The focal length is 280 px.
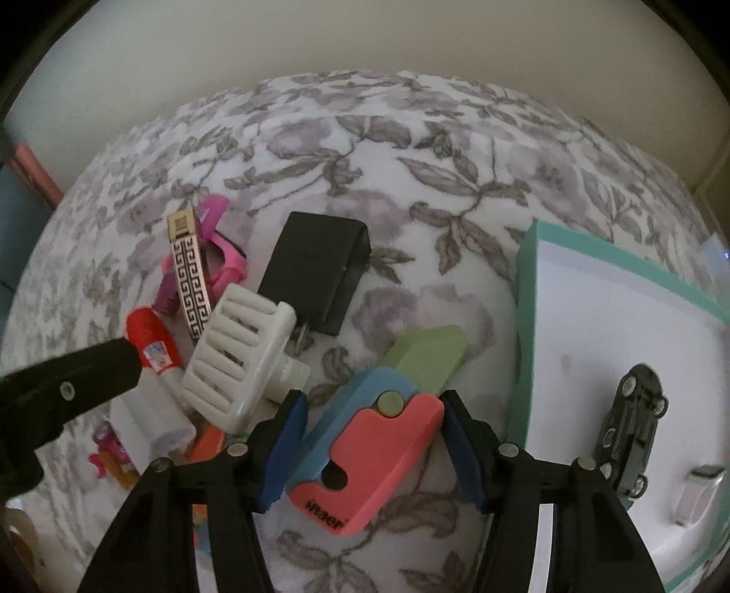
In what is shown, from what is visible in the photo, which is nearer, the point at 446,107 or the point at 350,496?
the point at 350,496

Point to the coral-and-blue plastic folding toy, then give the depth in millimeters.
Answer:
(365,451), 97 millimeters

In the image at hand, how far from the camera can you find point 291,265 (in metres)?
0.12

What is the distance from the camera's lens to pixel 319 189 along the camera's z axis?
17.0 cm

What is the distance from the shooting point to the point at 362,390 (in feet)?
0.35

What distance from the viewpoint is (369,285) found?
5.59 inches

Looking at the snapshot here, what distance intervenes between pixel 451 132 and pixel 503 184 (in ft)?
0.18

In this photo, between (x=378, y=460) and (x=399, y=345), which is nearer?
(x=378, y=460)

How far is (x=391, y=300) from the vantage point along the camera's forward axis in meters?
0.14

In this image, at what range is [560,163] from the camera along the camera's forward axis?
6.18 inches

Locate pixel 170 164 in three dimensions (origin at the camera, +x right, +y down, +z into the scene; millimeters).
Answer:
(-223, -175, 218)

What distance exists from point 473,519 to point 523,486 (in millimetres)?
66

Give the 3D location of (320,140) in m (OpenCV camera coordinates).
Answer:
(-0.039, -0.142, 0.186)

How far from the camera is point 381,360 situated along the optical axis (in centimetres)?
12.8

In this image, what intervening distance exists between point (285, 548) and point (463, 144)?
0.898ft

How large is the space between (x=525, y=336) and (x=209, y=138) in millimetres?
343

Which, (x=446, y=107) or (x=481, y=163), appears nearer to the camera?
(x=481, y=163)

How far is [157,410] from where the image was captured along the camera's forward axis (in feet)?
0.29
